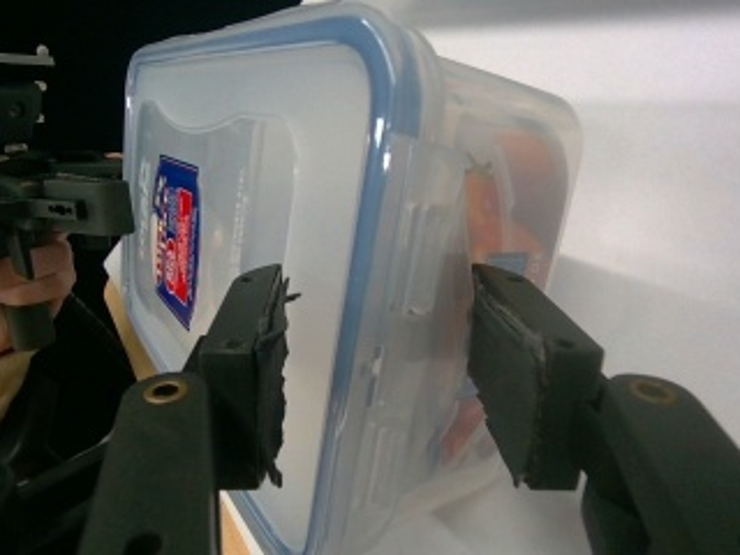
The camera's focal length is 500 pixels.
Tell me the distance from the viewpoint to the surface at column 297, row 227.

Approx. 11.3 cm

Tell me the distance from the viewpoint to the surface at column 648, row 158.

Approx. 17.3 cm

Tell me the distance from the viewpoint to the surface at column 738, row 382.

Approx. 13.2 cm

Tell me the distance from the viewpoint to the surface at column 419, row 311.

Approx. 9.0 cm

